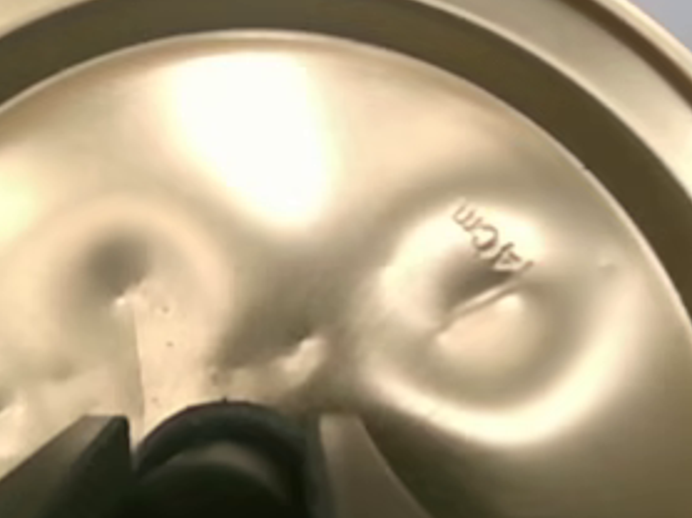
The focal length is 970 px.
### Say the depth of the spot at (18, 11). (Unit: centimeters) Answer in JSON.
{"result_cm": 15.2}

### Between the spot at (506, 481) and the spot at (18, 11), how far is it? (Unit: centimeters) Answer in JSON.
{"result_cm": 10.5}

### What's the z-distance of the spot at (466, 459) from the camera? (Unit: centimeters) Answer in JSON.
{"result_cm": 14.3}

### How far is the spot at (439, 250) located from the spot at (566, 252)? (Unit: centimeters) Answer in JSON.
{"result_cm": 1.9}

